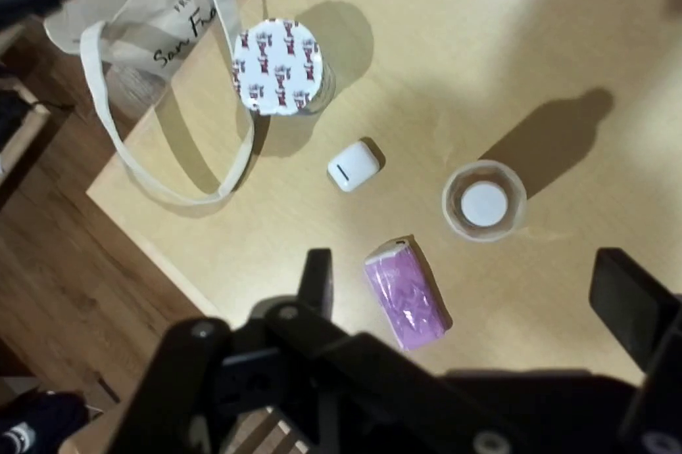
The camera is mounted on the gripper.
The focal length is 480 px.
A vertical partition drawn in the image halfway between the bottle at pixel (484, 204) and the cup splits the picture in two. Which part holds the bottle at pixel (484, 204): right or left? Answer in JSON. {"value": "right"}
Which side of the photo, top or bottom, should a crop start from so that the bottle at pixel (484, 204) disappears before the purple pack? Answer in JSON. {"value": "top"}
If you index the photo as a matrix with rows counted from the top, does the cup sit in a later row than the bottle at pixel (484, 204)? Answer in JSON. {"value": "no"}
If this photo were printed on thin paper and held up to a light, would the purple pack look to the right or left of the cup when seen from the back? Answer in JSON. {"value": "left"}
